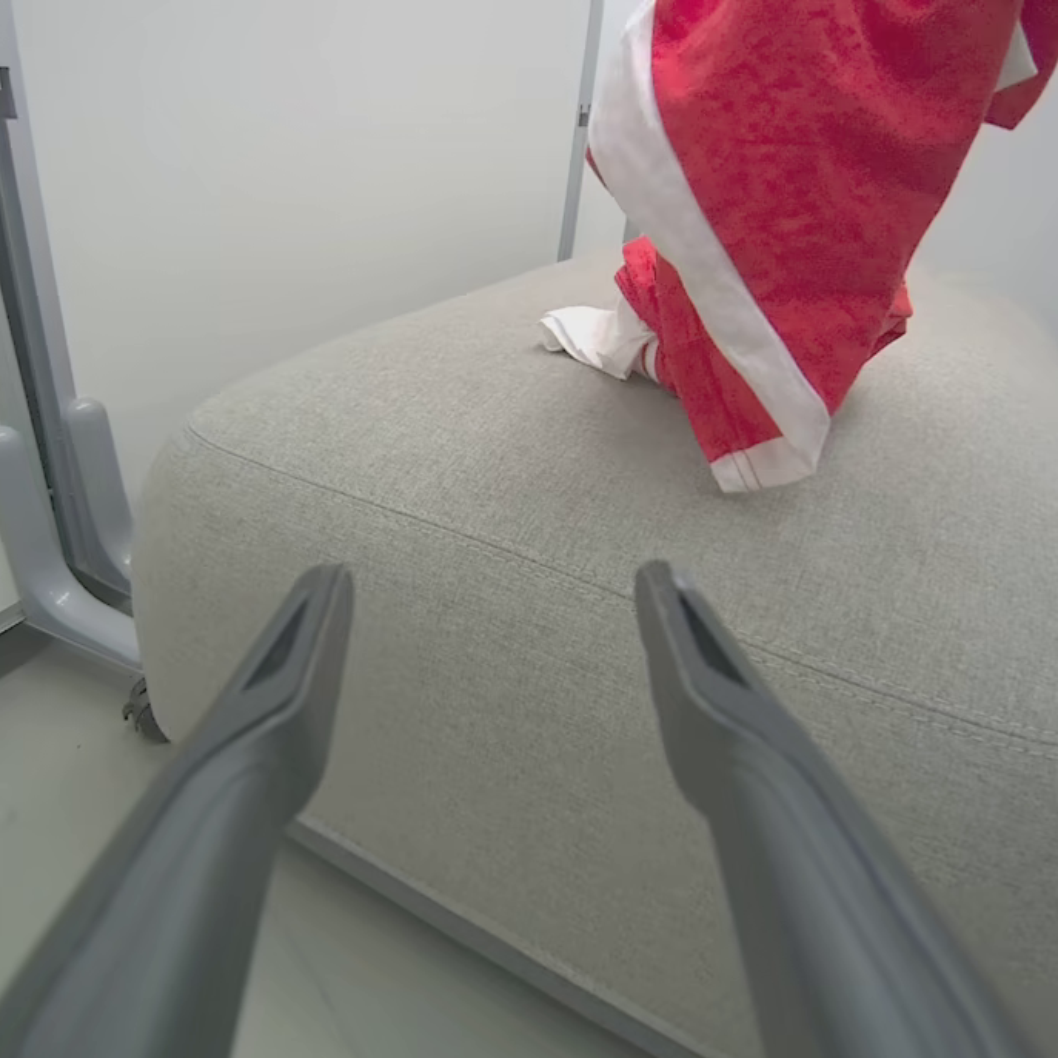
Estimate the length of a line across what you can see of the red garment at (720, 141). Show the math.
True span ~ 13.1 cm
Edges: (604, 75), (912, 251)
Span in pixels = sqrt((912 - 604)**2 + (251 - 75)**2) = 355 px
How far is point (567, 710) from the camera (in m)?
0.326
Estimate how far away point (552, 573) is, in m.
0.333
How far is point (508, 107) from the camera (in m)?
1.142
